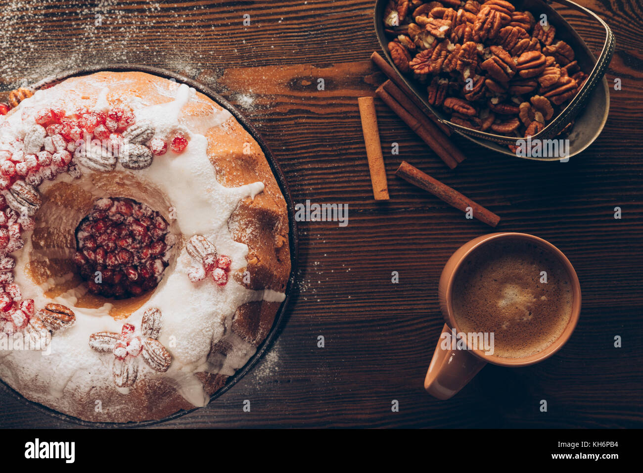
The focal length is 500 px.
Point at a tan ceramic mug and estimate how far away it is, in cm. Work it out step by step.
Location: (475, 359)
Edges: (427, 391), (553, 245)
Apparent size = √((553 − 427)² + (391 − 245)²) = 193 px
Real size ≈ 11.5 cm
Depth = focal length × real size ÷ apparent size = 500 × 11.5 ÷ 193 = 29.8 cm
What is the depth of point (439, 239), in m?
0.351
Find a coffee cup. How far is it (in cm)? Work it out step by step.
Location: (501, 308)
Edges: (424, 387), (558, 249)
Apparent size = √((558 − 424)² + (387 − 249)²) = 192 px
Real size ≈ 11.6 cm
Depth = focal length × real size ÷ apparent size = 500 × 11.6 ÷ 192 = 30.2 cm
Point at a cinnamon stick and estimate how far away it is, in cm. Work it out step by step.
Location: (445, 193)
Edges: (399, 167), (498, 221)
Apparent size = √((498 − 399)² + (221 − 167)²) = 113 px
Real size ≈ 7.7 cm
Depth = focal length × real size ÷ apparent size = 500 × 7.7 ÷ 113 = 34.1 cm
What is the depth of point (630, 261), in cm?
35.4
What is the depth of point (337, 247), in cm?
35.0
